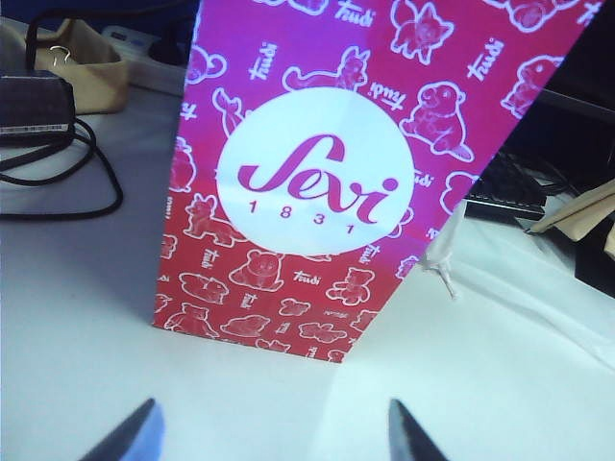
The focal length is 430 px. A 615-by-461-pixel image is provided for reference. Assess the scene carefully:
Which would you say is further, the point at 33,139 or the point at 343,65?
the point at 33,139

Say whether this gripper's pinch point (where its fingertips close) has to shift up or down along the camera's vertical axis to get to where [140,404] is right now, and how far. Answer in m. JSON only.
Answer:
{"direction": "down", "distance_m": 0.048}

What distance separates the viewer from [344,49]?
0.469 ft

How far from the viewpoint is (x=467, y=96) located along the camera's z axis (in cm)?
15.4

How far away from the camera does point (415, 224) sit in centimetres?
19.7

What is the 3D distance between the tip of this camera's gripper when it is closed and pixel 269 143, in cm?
10.4

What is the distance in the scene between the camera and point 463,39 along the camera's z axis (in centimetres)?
14.0

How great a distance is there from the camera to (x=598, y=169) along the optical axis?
0.725 metres

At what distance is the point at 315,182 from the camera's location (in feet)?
0.600

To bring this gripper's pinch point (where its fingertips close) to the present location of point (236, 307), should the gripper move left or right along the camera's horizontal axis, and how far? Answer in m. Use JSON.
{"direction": "left", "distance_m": 0.034}

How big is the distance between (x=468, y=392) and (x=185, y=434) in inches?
7.44

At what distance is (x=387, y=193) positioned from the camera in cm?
18.6

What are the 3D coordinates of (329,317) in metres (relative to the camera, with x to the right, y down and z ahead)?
(0.008, 0.049, 0.246)

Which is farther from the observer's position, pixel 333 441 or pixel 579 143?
pixel 579 143

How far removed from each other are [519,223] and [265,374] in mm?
423

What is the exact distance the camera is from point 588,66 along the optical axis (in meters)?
0.557

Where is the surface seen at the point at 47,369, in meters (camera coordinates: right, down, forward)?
(-0.133, 0.069, 0.218)

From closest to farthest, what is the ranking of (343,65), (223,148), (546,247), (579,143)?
(343,65) < (223,148) < (546,247) < (579,143)

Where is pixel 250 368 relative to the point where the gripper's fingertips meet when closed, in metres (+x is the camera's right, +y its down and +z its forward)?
(-0.029, 0.043, 0.163)

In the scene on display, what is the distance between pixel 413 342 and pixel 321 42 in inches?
9.46

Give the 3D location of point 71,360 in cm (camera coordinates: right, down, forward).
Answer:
(-12.6, 6.6, 22.6)

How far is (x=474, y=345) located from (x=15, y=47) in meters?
0.476

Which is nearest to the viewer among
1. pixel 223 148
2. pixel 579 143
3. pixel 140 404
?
pixel 223 148

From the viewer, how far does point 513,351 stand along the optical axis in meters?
0.353

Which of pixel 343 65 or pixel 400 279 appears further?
pixel 400 279

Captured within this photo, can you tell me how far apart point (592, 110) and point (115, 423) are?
0.670 metres
